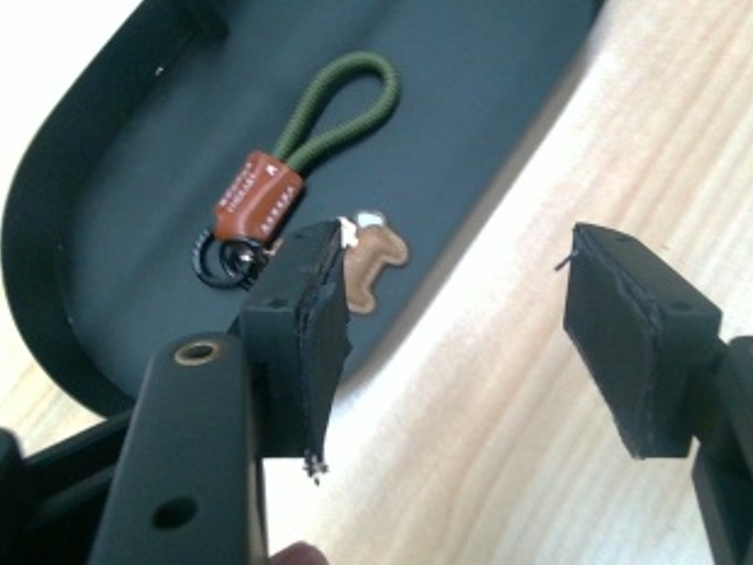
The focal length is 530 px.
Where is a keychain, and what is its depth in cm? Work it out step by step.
Location: (266, 183)
Endpoints: (200, 279), (382, 60)
Size in pixels = √((382 − 200)² + (279 − 60)²) = 285 px
Real size ≈ 12.2 cm
Distance from the camera = focal length × real size ÷ size in pixels = 530 × 12.2 ÷ 285 = 22.7 cm
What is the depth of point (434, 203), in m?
0.224
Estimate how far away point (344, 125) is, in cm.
22.7
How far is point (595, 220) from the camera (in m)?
0.221
